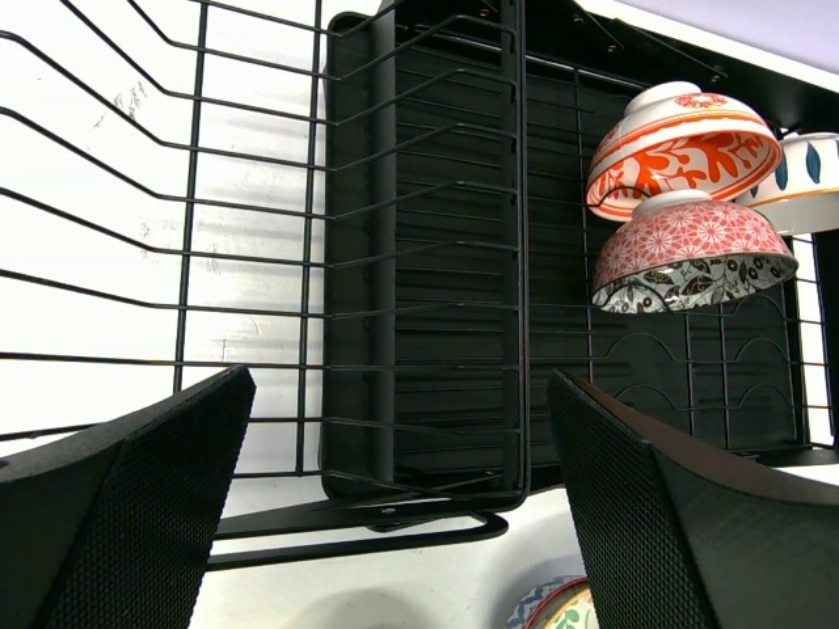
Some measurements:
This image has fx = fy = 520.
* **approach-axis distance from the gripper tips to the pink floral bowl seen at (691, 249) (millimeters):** 123
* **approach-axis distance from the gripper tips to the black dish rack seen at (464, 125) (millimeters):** 248
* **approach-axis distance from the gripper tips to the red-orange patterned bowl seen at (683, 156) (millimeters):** 246
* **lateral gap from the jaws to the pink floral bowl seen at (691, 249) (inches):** right 6.0
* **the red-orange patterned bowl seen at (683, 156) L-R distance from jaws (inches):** right 7.7
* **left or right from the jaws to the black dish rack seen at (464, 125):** right
